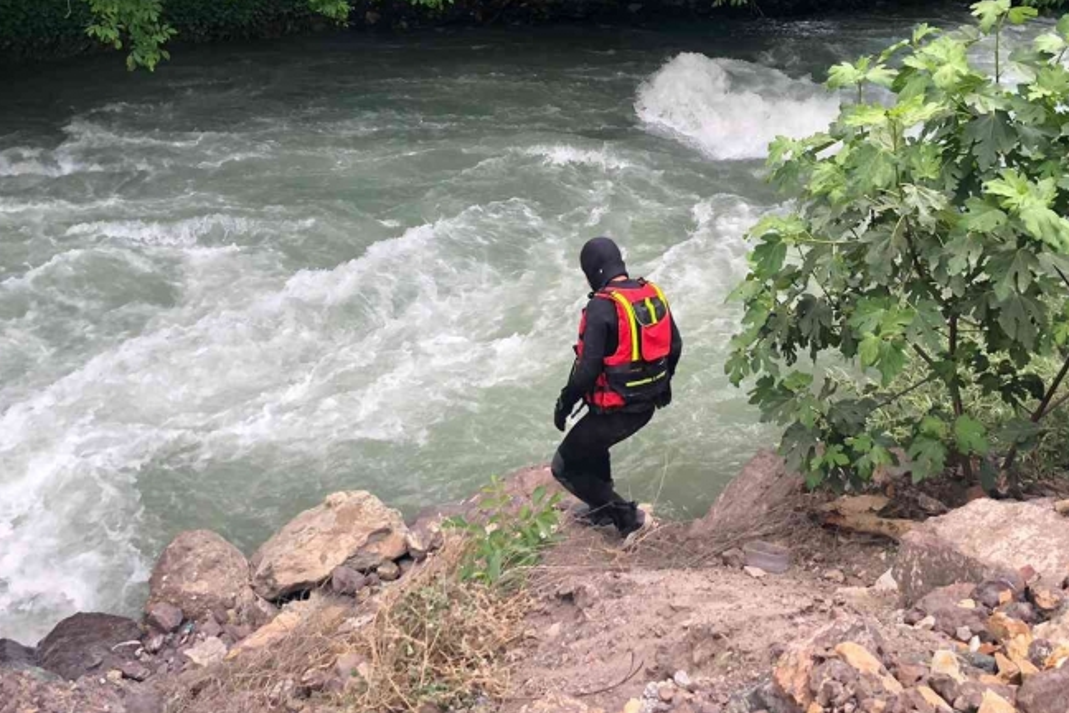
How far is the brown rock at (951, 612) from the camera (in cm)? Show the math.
Opposite edges: (916, 608), (986, 609)
True size ≈ 21.9 cm
Size in the image = √((986 − 916)² + (609 − 608)²) = 70 px
Focal length ≈ 1250 px
Depth = focal length × true size / size in the image = 1250 × 21.9 / 70 = 391.1 cm
